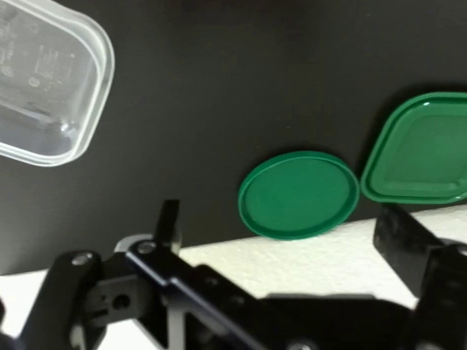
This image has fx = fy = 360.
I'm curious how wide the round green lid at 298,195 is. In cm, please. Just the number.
8.7

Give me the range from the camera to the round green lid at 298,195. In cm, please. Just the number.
27.1

